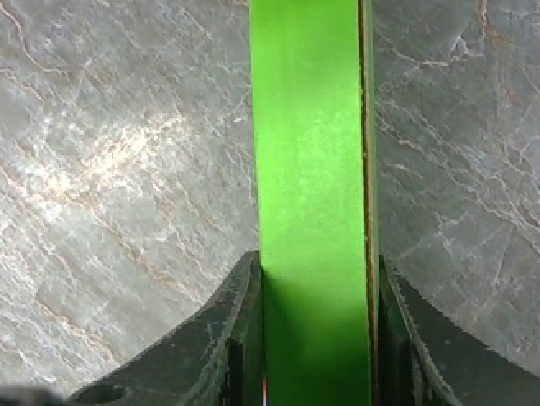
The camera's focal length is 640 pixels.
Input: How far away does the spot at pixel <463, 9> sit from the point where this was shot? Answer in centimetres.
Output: 19.9
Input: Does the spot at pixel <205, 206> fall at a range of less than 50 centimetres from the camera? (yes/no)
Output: Yes
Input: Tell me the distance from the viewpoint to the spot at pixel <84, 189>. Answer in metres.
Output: 0.217
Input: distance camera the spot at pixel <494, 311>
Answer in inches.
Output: 7.8
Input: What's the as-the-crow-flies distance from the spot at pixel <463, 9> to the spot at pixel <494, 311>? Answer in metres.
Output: 0.097
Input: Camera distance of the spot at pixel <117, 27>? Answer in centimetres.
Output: 21.5
